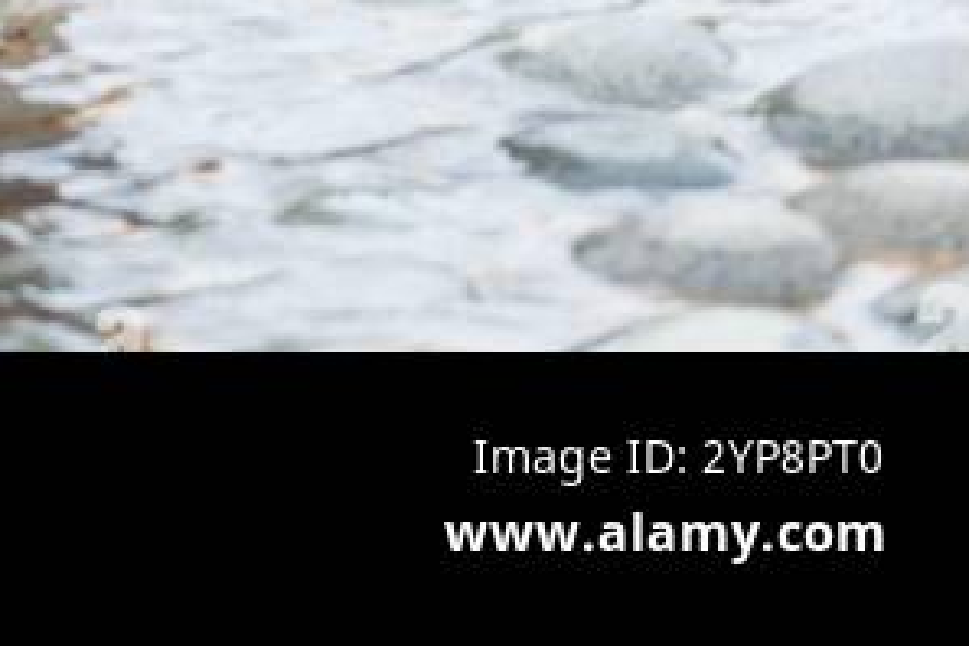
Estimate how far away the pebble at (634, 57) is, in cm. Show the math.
Edges: (508, 64), (733, 64)
Physical size ≈ 10.6 cm
Size in pixels = 733 − 508 = 225 px
Focal length ≈ 13440 px
Depth = focal length × physical size / size in pixels = 13440 × 10.6 / 225 = 633.2 cm
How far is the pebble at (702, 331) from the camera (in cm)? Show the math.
Edges: (595, 336), (838, 336)
Physical size ≈ 10.5 cm
Size in pixels = 838 − 595 = 243 px
Depth = focal length × physical size / size in pixels = 13440 × 10.5 / 243 = 580.7 cm
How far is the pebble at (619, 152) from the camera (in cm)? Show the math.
Edges: (508, 151), (734, 155)
Physical size ≈ 10.3 cm
Size in pixels = √((734 − 508)² + (155 − 151)²) = 226 px
Depth = focal length × physical size / size in pixels = 13440 × 10.3 / 226 = 612.5 cm
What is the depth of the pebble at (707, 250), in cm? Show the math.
Edges: (577, 246), (838, 260)
Physical size ≈ 11.6 cm
Size in pixels = √((838 − 577)² + (260 − 246)²) = 261 px
Depth = focal length × physical size / size in pixels = 13440 × 11.6 / 261 = 597.3 cm
